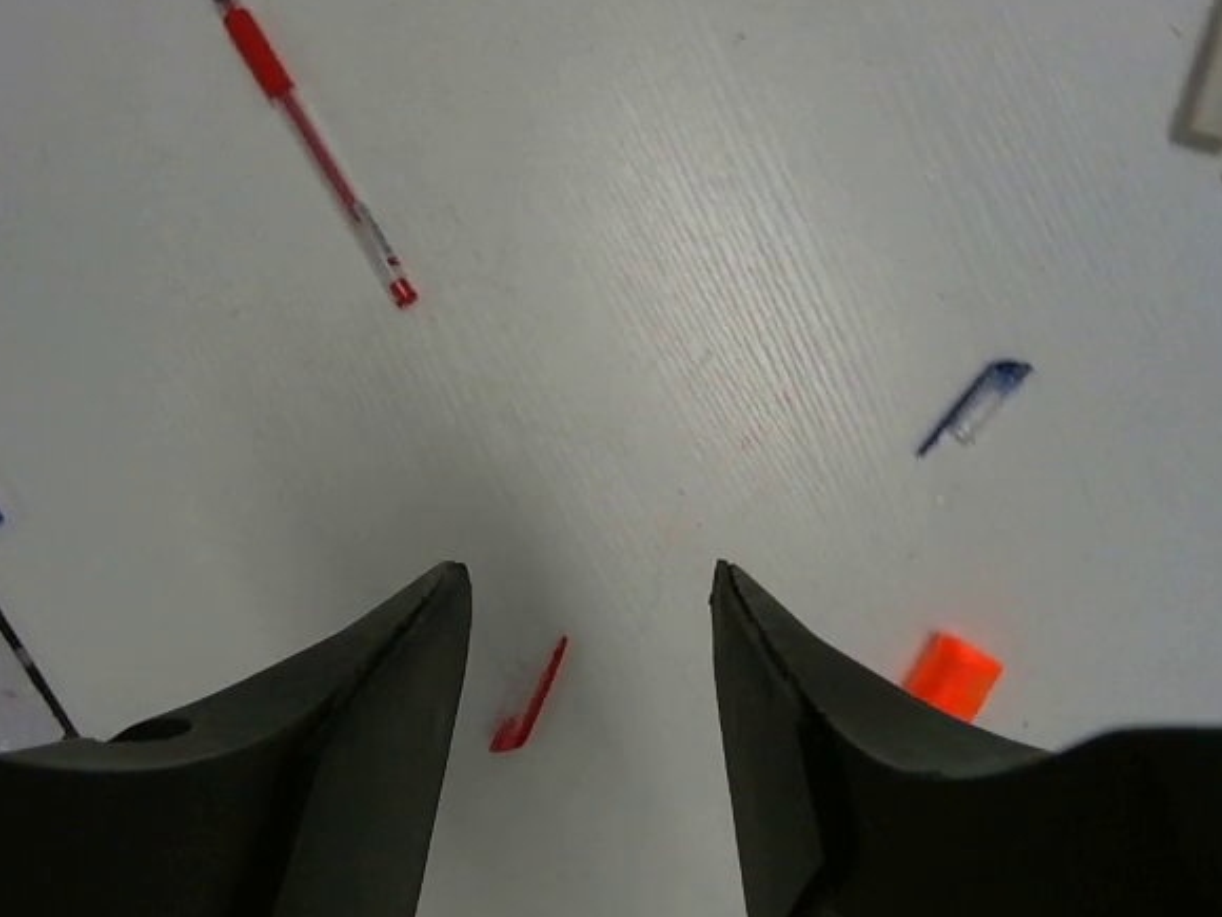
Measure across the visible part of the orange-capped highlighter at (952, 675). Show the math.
Real size ≈ 2.7 cm
Edges: (921, 657), (986, 695)
Size in the image = √((986 - 921)² + (695 - 657)²) = 75 px
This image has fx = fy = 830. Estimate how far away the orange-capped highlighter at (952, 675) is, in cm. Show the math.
Depth = focal length × real size / size in the image = 830 × 2.7 / 75 = 29.9 cm
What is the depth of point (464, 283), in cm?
29.9
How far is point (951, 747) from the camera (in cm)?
7.1
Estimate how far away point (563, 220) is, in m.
0.298
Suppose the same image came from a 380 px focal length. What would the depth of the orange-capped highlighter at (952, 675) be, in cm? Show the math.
Depth = focal length × real size / size in the image = 380 × 2.7 / 75 = 13.7 cm
